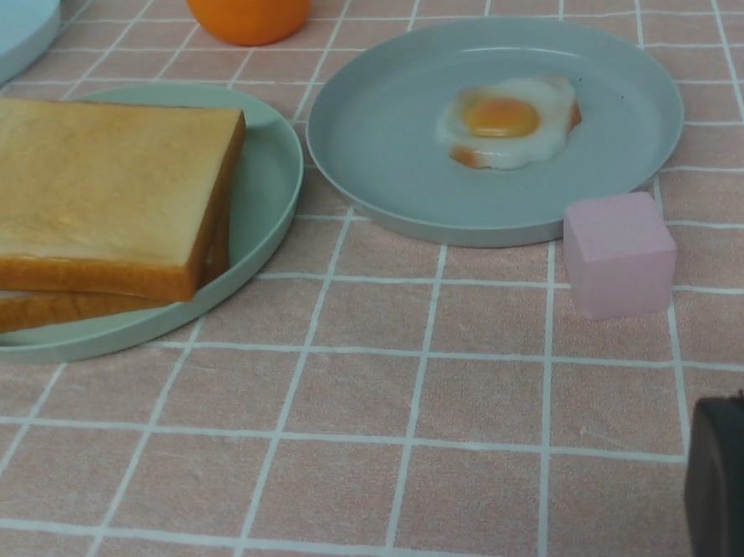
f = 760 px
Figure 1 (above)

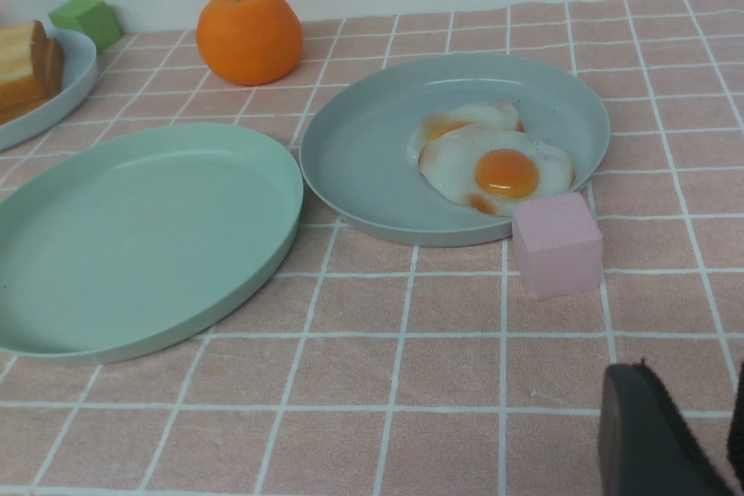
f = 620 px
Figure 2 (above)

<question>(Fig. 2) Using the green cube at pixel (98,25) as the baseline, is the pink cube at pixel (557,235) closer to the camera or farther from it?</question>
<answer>closer</answer>
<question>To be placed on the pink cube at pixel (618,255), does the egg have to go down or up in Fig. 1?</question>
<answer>down</answer>
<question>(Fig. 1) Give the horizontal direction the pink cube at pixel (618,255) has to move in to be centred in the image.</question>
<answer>left</answer>
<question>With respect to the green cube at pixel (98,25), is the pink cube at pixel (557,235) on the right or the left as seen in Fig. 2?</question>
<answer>right</answer>
